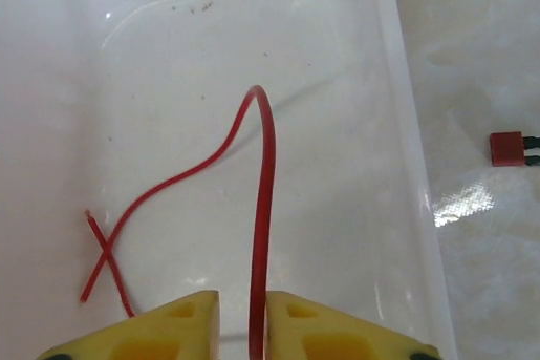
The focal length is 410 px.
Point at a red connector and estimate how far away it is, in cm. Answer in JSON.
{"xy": [505, 148], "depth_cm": 16.3}
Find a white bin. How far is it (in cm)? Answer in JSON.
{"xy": [396, 109], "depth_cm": 12.0}
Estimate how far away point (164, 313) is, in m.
0.078
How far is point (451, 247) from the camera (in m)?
0.170
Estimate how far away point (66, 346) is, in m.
0.067
